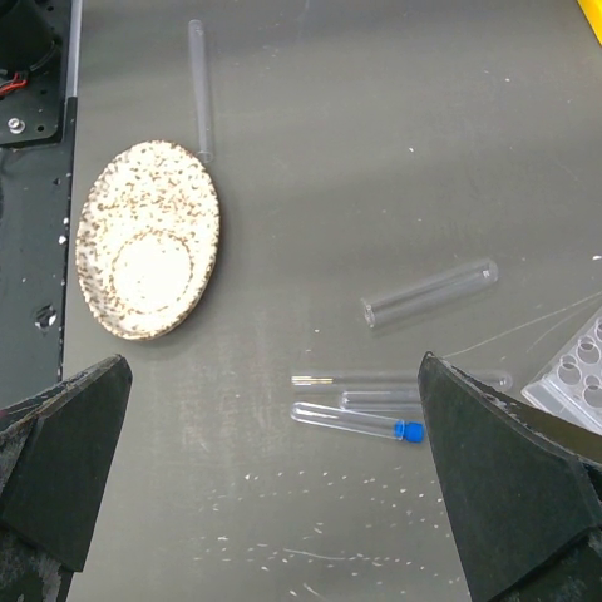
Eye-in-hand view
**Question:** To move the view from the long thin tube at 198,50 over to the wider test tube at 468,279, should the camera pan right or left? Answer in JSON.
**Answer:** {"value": "right"}

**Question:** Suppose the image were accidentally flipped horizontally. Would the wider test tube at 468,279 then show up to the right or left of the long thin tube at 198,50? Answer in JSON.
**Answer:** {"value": "left"}

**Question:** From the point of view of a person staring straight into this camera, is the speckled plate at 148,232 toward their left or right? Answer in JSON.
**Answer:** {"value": "right"}

